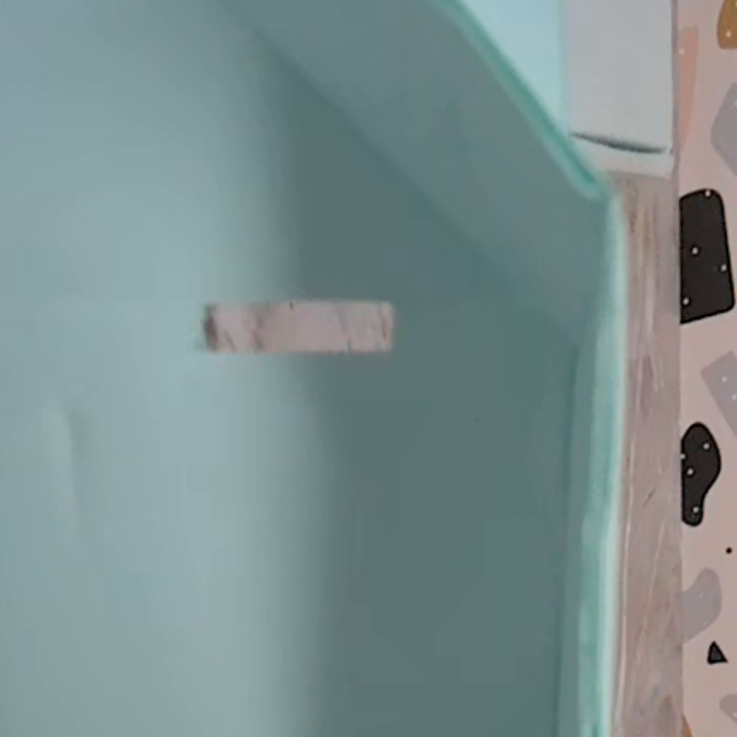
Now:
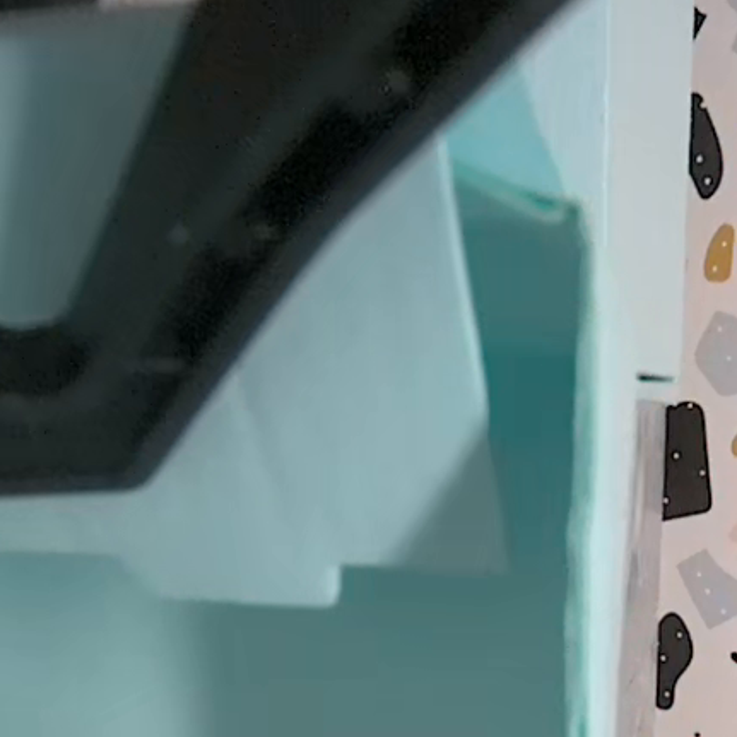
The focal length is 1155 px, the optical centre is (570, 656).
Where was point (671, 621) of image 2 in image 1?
[696, 432]
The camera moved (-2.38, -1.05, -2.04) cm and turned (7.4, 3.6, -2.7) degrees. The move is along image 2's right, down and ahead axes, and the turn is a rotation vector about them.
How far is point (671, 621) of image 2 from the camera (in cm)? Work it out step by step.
In image 1: (696, 432)
Lens distortion: small, but non-square pixels can throw off triangulation
Depth: about 62.4 cm
